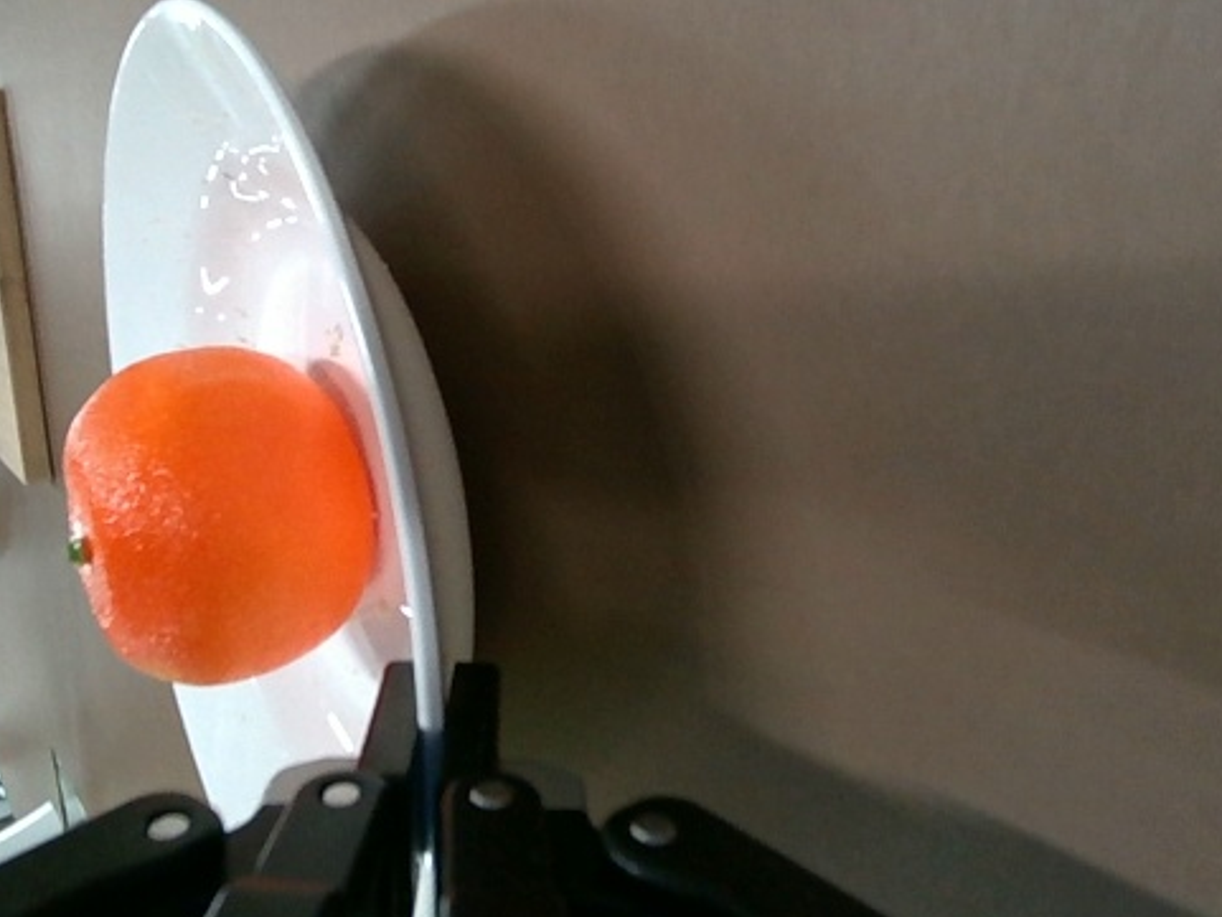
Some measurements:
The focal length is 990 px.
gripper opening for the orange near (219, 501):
5.8 centimeters
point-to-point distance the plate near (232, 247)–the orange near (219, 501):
8.6 centimeters
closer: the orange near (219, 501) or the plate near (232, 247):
the orange
